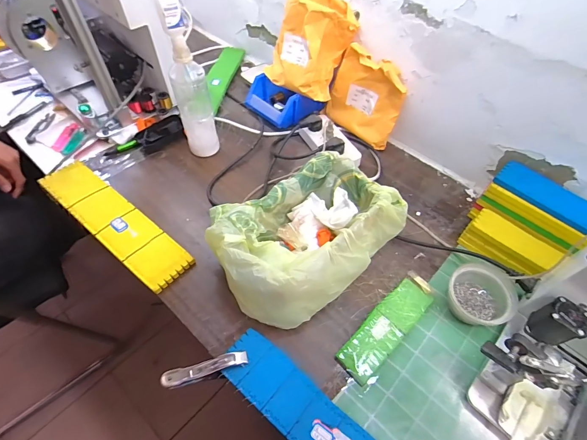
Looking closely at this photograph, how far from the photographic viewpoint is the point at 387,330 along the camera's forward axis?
0.463 metres

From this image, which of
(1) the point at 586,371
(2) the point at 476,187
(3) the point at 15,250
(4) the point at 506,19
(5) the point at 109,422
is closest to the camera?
(1) the point at 586,371

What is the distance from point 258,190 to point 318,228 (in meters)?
0.168

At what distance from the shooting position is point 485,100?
1.813ft

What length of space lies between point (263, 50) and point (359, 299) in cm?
72.6

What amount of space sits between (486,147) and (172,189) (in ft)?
1.995

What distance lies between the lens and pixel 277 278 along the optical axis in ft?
1.357

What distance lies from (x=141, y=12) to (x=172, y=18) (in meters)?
0.152

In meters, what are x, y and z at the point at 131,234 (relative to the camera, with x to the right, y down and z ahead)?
(-0.275, 0.025, 0.557)

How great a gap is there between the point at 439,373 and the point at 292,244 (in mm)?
289

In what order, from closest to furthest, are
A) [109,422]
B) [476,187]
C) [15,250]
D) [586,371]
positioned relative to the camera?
[586,371] → [476,187] → [15,250] → [109,422]

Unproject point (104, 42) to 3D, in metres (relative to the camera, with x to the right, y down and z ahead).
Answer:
(-0.414, -0.389, 0.742)

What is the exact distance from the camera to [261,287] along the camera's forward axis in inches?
16.39

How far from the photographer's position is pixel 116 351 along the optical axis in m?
1.019

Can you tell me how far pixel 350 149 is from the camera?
67.9 centimetres

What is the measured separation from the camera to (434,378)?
1.416ft

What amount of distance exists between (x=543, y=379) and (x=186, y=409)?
3.130 feet

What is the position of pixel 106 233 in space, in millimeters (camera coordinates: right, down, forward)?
(-317, 24, 557)

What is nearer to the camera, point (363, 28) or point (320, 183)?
point (320, 183)

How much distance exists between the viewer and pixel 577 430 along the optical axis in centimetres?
35.5

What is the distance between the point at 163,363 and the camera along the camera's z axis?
1.027 metres

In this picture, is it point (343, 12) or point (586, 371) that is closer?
point (586, 371)

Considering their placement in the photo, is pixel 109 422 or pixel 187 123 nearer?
pixel 187 123
